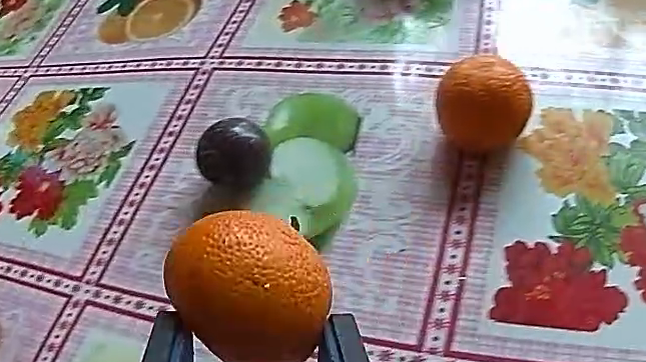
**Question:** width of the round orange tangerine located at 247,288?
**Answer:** 3.5 centimeters.

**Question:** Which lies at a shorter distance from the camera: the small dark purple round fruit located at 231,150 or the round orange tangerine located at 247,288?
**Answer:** The round orange tangerine.

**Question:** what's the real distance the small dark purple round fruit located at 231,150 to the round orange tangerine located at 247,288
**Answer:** 10.9 centimeters.

